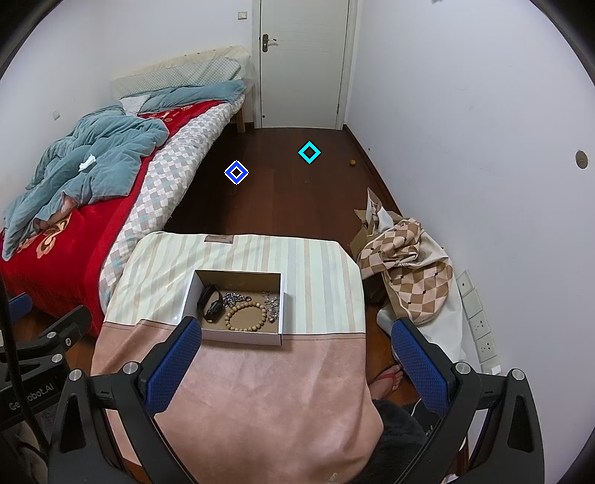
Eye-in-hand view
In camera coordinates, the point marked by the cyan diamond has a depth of 181.0 cm.
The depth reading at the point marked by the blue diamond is 156.5 cm.
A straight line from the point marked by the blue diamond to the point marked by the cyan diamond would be 66.1 cm long.
